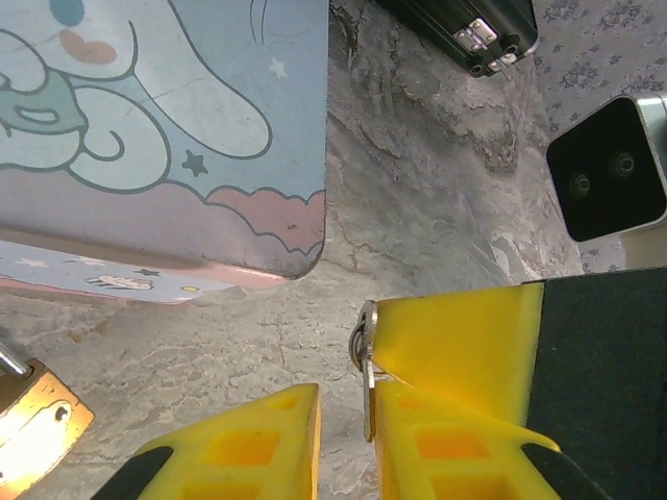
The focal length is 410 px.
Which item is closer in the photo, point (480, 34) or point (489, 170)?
point (480, 34)

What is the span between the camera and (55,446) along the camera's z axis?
4.33 inches

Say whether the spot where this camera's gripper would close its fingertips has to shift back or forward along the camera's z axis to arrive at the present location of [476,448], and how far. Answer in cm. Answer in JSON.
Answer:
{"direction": "back", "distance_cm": 2.7}

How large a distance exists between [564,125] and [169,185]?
2.228 ft

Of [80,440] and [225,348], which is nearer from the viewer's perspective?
[80,440]

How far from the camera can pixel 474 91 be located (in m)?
0.397

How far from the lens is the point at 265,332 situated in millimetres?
179

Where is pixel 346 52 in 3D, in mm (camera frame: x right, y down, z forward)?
(5, -129, 264)

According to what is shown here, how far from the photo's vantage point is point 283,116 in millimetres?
111

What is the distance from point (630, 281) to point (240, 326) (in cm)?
13.6

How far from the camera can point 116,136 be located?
0.260ft

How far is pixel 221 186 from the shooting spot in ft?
0.306

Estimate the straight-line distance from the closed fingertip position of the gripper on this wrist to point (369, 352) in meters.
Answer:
0.015

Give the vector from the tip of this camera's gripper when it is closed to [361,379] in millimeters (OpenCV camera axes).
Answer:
(10, 32, 118)

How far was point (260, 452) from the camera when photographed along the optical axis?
70 millimetres

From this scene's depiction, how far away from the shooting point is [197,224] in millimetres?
87

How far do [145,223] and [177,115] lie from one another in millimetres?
26

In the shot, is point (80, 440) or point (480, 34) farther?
point (480, 34)

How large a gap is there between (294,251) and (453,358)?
0.046 m

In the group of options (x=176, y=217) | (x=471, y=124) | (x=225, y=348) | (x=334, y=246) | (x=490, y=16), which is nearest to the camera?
(x=176, y=217)

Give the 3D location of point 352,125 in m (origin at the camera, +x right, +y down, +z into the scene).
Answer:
(0.009, -0.077, 0.252)

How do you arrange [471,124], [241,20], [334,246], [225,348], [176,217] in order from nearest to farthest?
[176,217] → [241,20] → [225,348] → [334,246] → [471,124]

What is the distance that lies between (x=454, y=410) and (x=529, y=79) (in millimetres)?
574

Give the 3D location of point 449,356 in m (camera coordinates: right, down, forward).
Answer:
(0.025, 0.023, 0.090)

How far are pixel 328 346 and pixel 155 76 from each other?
0.146 m

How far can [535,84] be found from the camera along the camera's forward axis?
543 millimetres

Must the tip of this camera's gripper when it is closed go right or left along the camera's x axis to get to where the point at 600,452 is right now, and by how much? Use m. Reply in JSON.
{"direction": "right", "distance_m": 0.051}
